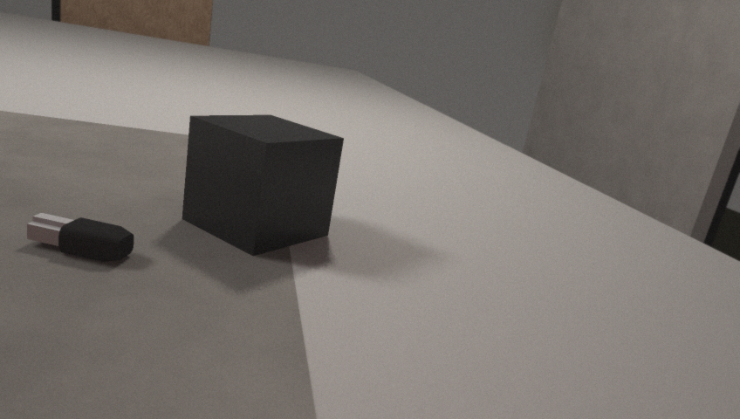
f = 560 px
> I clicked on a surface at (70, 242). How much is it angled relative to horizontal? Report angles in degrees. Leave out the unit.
89
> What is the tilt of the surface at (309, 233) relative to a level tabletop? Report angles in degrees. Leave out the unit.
90
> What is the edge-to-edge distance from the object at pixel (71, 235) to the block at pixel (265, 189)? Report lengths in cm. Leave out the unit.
4.3
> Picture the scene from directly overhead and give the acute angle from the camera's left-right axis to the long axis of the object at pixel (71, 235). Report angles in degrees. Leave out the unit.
8
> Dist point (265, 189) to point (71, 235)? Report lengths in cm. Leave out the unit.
7.8
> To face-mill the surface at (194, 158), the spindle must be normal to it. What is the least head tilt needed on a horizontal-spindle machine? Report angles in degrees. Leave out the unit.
0
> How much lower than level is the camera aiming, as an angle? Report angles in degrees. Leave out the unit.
17
